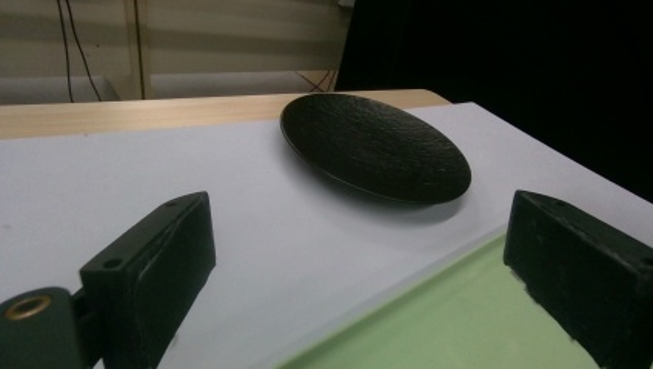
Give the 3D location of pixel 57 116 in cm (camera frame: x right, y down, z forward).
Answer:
(-26.5, -6.8, 32.7)

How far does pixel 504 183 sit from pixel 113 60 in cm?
139.3

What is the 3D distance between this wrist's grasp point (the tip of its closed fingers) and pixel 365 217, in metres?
0.175

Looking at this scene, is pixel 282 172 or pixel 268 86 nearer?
pixel 282 172

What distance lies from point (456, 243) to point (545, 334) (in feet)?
0.291

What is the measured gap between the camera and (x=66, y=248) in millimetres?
194

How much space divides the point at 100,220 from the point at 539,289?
0.784ft

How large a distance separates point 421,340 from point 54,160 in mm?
284

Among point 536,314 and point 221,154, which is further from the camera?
point 221,154

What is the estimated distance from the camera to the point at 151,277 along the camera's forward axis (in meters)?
0.064

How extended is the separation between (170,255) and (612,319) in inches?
3.48

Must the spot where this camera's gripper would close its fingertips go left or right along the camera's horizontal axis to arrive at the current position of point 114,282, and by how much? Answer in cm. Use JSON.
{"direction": "left", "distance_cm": 4.6}

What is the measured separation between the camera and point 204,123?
0.381 metres

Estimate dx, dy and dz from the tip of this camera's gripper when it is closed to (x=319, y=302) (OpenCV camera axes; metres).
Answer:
(-0.014, 0.066, 0.095)

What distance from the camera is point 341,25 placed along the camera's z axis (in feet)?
5.920

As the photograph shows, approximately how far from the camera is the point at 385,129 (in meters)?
0.410

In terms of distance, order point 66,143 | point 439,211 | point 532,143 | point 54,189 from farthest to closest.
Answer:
point 532,143 → point 439,211 → point 66,143 → point 54,189

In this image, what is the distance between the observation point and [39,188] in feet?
0.726

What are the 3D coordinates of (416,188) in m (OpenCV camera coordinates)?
(0.085, 0.003, 0.316)

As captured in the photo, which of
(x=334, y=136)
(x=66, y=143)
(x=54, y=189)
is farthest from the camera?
(x=334, y=136)

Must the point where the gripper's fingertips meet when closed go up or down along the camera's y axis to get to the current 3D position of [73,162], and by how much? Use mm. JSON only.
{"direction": "up", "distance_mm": 24}

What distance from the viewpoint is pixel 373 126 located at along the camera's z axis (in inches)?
16.11

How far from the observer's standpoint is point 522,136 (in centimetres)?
55.3

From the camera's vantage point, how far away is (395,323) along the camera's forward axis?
20.4 cm

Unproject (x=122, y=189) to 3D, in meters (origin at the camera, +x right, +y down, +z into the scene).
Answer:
(-0.147, 0.004, 0.239)

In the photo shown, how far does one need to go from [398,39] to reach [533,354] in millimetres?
1485

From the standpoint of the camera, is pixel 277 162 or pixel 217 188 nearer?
pixel 217 188
